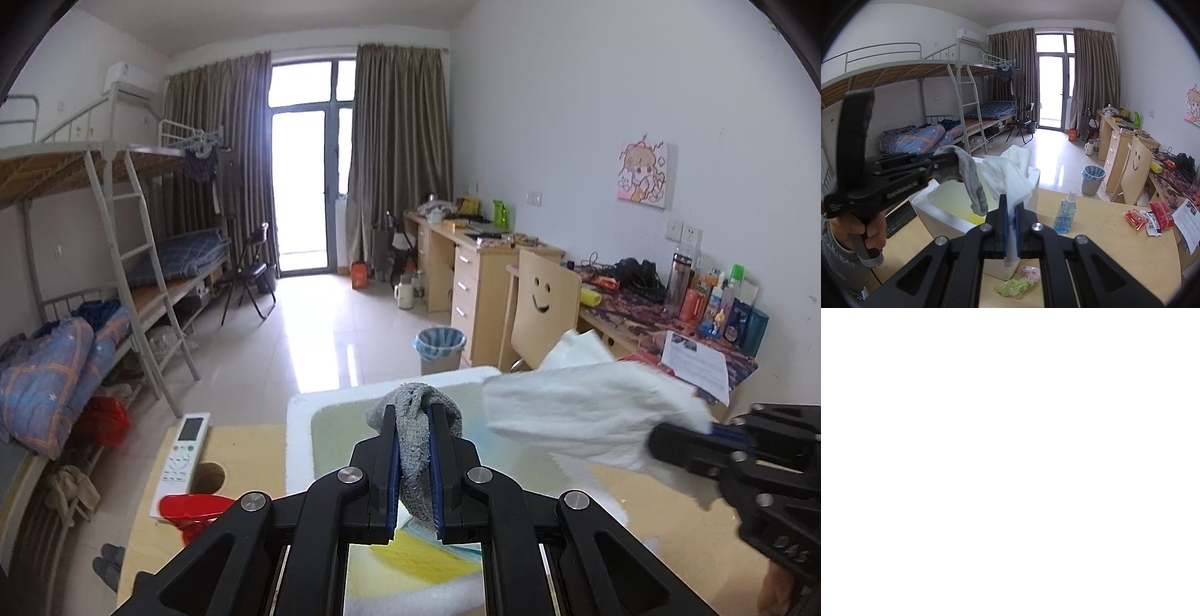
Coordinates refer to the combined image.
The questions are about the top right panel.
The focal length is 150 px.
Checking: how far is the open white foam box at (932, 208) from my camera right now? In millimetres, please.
181 mm
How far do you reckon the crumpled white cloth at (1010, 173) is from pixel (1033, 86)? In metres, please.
3.564 m
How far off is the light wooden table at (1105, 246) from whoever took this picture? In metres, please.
0.250 m
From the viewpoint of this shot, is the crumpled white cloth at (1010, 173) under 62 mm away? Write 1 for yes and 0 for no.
0
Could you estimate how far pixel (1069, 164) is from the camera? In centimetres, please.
206.9 cm
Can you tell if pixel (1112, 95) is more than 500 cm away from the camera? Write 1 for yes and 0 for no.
0
